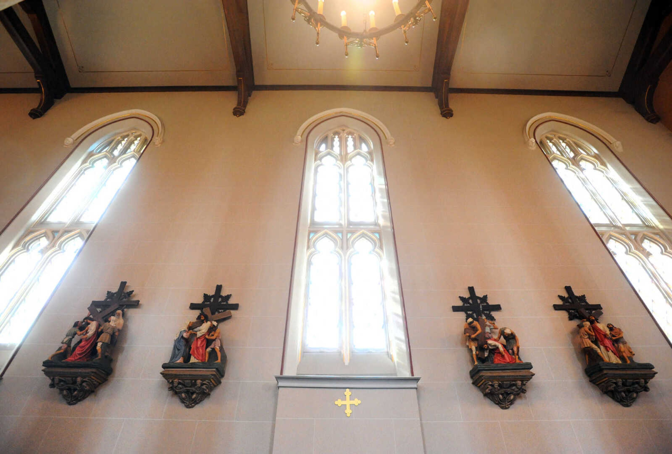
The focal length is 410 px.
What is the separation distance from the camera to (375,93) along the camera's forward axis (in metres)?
8.50

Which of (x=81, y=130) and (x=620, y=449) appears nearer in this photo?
(x=620, y=449)

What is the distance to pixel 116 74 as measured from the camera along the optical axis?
849 centimetres

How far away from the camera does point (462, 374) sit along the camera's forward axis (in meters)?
4.32

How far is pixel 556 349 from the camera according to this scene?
14.9 feet

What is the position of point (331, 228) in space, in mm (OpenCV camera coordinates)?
(-72, 26, 5855)

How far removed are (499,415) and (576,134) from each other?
6008 mm

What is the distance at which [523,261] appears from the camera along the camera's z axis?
214 inches

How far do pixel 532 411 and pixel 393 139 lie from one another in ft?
15.6

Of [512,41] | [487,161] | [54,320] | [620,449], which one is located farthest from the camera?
[512,41]

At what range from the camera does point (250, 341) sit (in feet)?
15.0

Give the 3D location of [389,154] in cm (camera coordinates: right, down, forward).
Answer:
(92, -127, 708)

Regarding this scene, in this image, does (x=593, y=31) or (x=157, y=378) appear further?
(x=593, y=31)

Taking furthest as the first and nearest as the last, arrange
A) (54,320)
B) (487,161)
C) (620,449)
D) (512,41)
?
(512,41)
(487,161)
(54,320)
(620,449)

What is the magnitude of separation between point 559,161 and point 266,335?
5966mm

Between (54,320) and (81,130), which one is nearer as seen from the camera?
(54,320)

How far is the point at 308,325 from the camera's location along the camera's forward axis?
4.80m

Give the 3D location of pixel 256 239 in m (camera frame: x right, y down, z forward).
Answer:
(-1.10, 0.17, 5.62)

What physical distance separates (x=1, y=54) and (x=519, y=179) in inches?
402

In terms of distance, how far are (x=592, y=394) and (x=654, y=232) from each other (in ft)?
9.97

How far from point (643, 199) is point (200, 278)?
6747 millimetres

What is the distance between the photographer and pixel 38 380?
167 inches

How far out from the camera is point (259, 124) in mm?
7738
